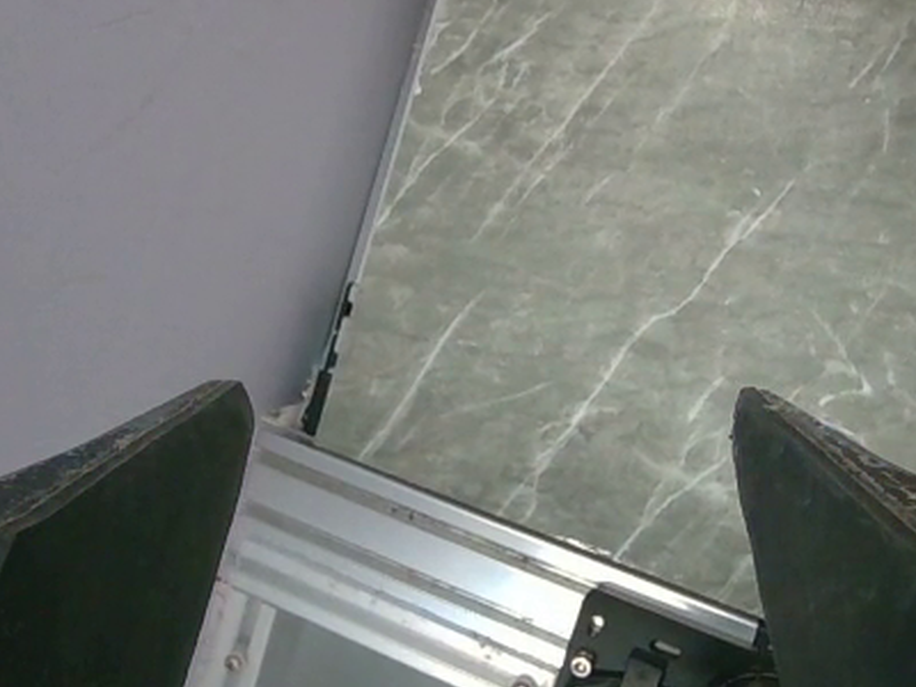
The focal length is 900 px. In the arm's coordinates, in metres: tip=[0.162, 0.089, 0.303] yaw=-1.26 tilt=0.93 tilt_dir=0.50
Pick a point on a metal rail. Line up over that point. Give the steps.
Metal rail: at (459, 564)
Spot straight below the gripper: (687, 358)
Error right in the picture: about -0.116 m
Error up in the picture: about -0.108 m
Picture right, in the arm's axes = (cos(yaw), sin(yaw)) = (cos(-1.26), sin(-1.26)) = (0.306, -0.952)
Picture up, in the arm's axes = (-sin(yaw), cos(yaw)) = (0.952, 0.306)
Move = error right * picture right + error up * picture up = -0.116 * (0.306, -0.952) + (-0.108) * (0.952, 0.306) = (-0.138, 0.077) m
Goal = tip + move = (0.162, 0.089) + (-0.138, 0.077) = (0.024, 0.166) m
Distance to move = sqrt((-0.138)^2 + 0.077^2) = 0.158 m
Already lined up (within 0.02 m)? 0.158 >= 0.02, so no
